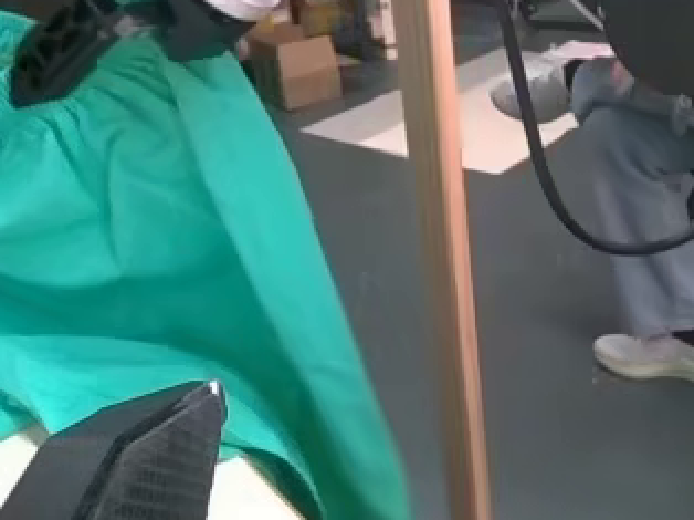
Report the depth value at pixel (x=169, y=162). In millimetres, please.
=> 460 mm.
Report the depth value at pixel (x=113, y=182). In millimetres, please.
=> 469 mm.
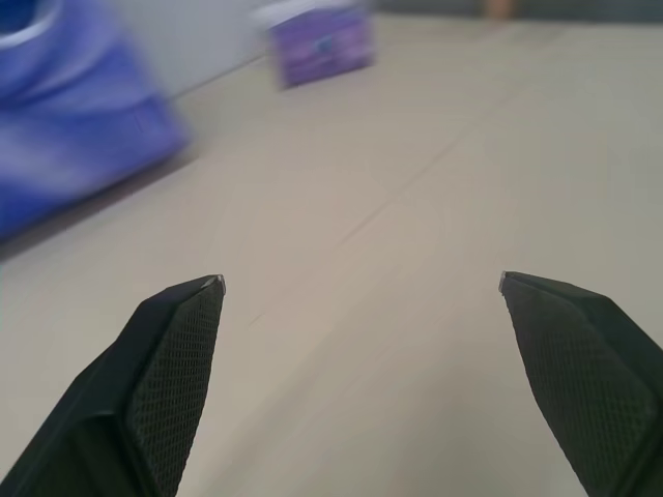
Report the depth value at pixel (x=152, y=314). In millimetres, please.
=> 73 mm.
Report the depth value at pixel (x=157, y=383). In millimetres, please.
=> 63 mm.
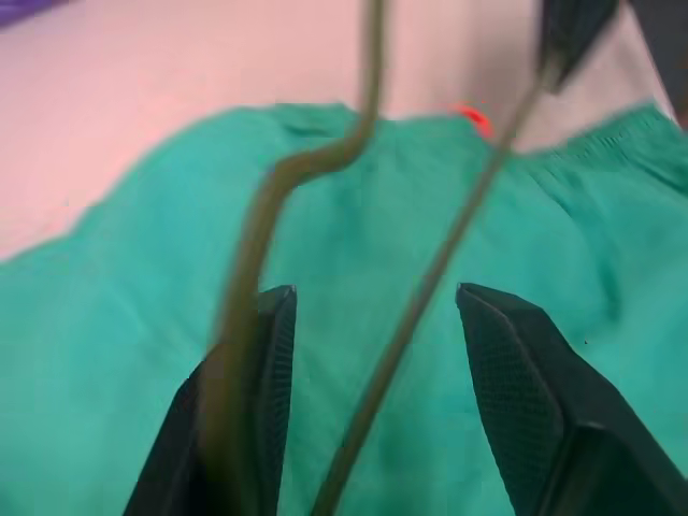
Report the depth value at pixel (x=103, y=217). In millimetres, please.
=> 242 mm.
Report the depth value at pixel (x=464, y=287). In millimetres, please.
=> 99 mm.
